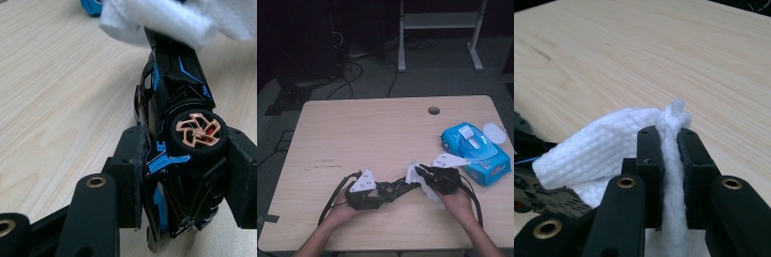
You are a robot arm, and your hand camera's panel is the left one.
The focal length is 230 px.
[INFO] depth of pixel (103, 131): 18 cm
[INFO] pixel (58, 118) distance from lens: 19 cm
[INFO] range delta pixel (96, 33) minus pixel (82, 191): 21 cm
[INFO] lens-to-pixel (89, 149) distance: 17 cm
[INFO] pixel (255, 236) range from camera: 11 cm
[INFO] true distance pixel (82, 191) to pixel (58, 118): 13 cm
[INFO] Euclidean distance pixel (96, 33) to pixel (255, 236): 26 cm
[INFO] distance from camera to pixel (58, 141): 17 cm
